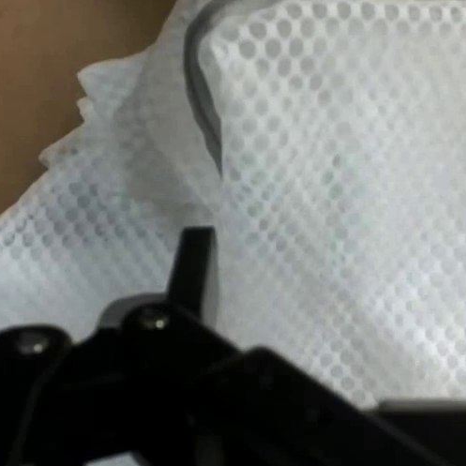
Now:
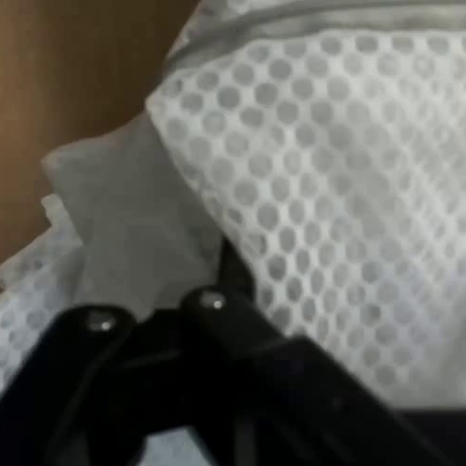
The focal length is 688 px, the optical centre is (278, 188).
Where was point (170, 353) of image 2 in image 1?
on the gripper
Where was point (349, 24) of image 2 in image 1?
out of view
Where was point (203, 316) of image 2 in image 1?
on the gripper
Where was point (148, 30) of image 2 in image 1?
out of view
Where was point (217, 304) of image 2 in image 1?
on the gripper
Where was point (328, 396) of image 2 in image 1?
on the gripper
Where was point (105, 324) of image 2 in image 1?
on the gripper
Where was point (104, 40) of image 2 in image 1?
out of view
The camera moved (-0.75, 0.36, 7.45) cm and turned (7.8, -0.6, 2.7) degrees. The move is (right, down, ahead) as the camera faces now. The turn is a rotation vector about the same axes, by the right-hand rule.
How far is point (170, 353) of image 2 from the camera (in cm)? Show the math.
In image 1: it moves with the camera, so can't triangulate
Depth ≈ 11.5 cm
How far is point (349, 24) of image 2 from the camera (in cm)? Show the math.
In image 1: out of view, so can't triangulate
Depth ≈ 15.2 cm
